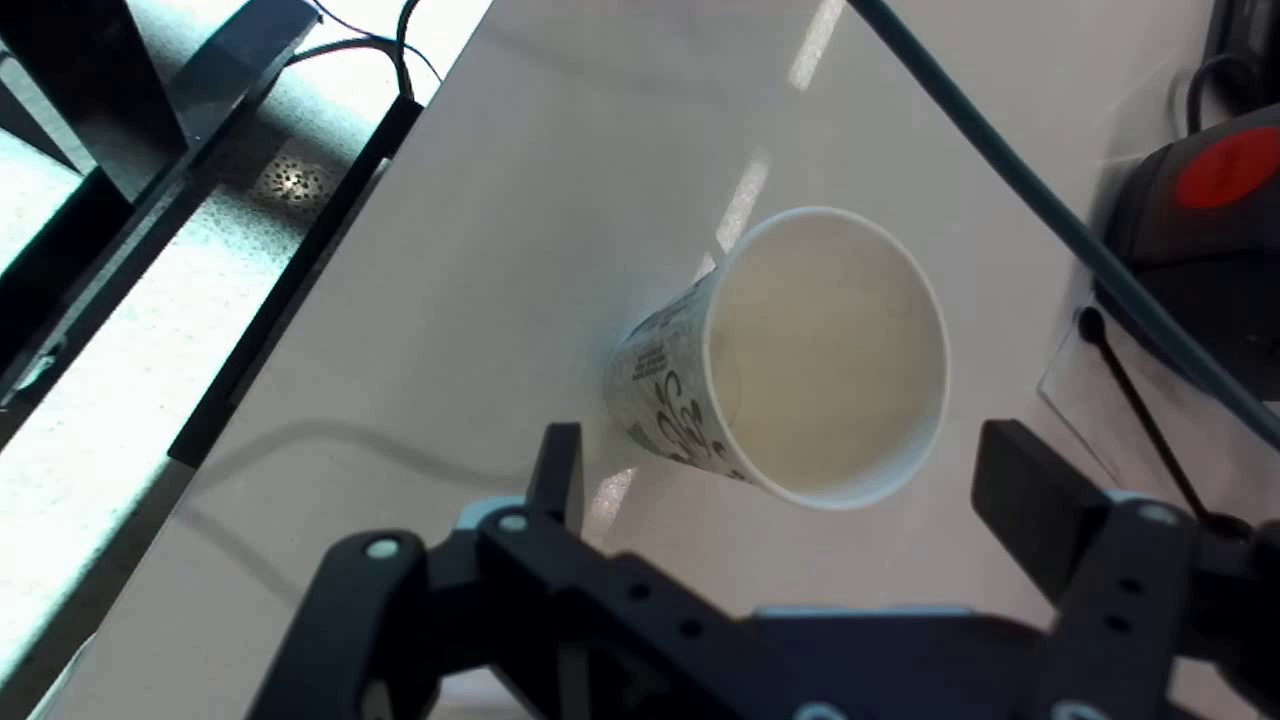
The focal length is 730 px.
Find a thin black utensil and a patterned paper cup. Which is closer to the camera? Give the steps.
Thin black utensil: at (1141, 406), depth ≈ 43.6 cm
Patterned paper cup: at (800, 355), depth ≈ 27.5 cm
Depths: 27.5 < 43.6
Closer: patterned paper cup
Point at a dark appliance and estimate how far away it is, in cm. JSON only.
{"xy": [1199, 245], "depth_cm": 37.5}
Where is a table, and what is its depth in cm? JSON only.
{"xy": [479, 300], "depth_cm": 28.9}
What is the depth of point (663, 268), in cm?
32.2
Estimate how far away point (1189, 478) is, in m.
0.452
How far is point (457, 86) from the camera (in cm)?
29.5
